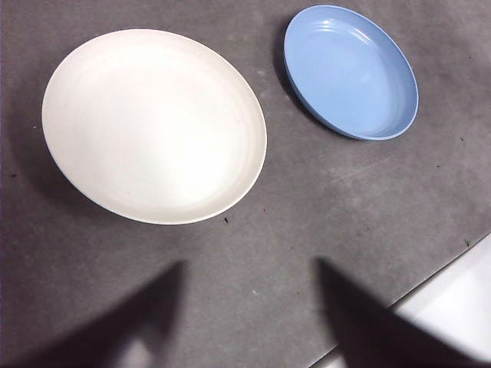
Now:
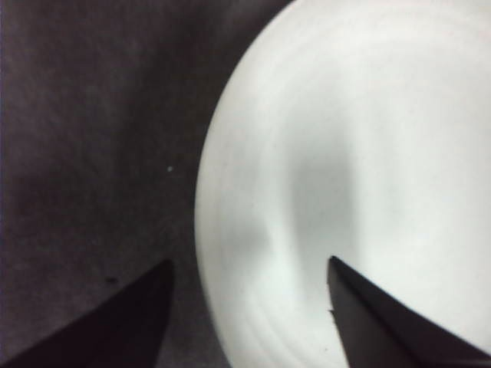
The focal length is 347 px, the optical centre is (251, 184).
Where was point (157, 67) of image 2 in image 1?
[21, 87]
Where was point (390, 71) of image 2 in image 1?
[136, 76]
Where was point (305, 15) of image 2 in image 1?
[81, 56]
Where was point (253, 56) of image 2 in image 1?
[60, 71]
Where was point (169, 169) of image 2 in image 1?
[33, 126]
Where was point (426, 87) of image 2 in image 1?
[156, 81]
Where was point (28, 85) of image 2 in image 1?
out of view
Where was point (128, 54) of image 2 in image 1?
[6, 84]
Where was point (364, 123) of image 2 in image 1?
[128, 97]
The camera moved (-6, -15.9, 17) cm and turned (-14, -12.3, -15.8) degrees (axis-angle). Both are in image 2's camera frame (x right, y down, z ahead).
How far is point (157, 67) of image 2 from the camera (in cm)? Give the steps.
Same point in image 1: (21, 87)
Lens distortion: small
With the camera's turn undone = (21, 87) rotated by (14, 12.3, 15.8) degrees = (141, -49)
Parallax in y = -49 - 67 = -116 px
Pixels from centre = -49 - 184 = -233 px
Depth = (focal length * move down - pixels from centre * move ahead) / parallax = (347 * (-15.9) - (-233) * 17) / (-116) = (-5517.3 - (-3961)) / (-116) = -1556.3 / (-116) = 13.4 cm
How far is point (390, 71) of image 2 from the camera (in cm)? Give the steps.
Same point in image 1: (136, 76)
Lens distortion: small
With the camera's turn undone = (136, 76) rotated by (14, 12.3, 15.8) degrees = (253, -40)
Parallax in x = 253 - 390 = -137 px
Pixels from centre = 253 - 251 = 2 px
Depth = (focal length * move right - pixels from centre * move ahead) / parallax = (347 * (-6) - 2 * 17) / (-137) = (-2082 - 34) / (-137) = -2116 / (-137) = 15.4 cm
